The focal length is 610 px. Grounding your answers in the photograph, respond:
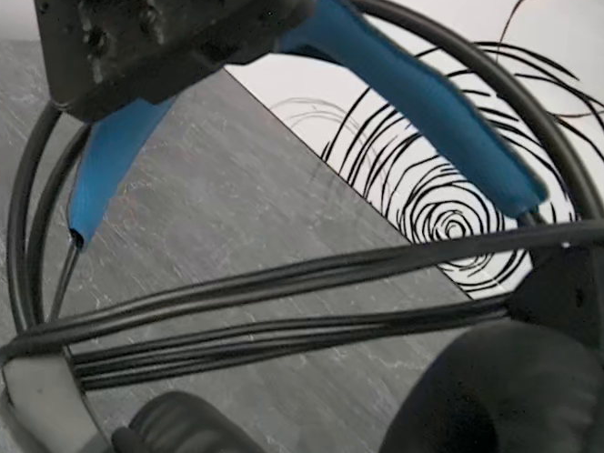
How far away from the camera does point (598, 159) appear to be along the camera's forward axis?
2.125 ft

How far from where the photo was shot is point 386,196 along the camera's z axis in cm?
76.1

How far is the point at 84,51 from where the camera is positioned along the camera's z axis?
0.479ft

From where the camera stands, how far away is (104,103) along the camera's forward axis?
0.149 m

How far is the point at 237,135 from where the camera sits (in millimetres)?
694

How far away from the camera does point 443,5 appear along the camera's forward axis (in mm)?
702

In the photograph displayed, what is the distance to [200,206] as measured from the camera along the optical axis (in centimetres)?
56.4
